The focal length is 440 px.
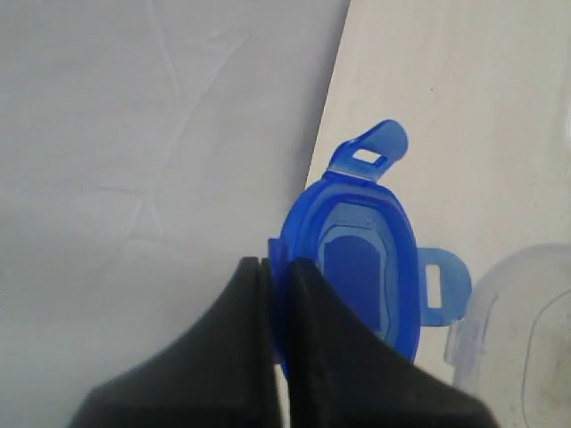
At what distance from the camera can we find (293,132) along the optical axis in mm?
552

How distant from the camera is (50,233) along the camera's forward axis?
385 millimetres

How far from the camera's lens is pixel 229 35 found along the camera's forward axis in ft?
1.674

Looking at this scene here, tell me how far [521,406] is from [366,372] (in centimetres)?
27.2

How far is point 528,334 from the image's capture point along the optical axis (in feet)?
0.940

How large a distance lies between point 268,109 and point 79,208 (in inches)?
9.56

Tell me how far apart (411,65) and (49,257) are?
15.47 inches

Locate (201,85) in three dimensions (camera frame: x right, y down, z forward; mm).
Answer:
(-91, -120, 483)

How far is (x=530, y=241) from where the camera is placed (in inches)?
12.07

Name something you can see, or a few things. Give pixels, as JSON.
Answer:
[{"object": "lid", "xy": [366, 258]}]

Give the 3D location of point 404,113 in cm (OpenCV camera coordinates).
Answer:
(12.2, -8.1, 44.5)

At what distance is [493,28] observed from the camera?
1.292 feet

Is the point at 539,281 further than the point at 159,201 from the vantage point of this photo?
No

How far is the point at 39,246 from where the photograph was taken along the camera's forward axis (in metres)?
0.379

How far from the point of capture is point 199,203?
467mm

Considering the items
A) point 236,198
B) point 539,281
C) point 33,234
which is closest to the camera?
point 539,281

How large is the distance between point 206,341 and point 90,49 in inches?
16.33

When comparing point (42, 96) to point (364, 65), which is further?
point (364, 65)
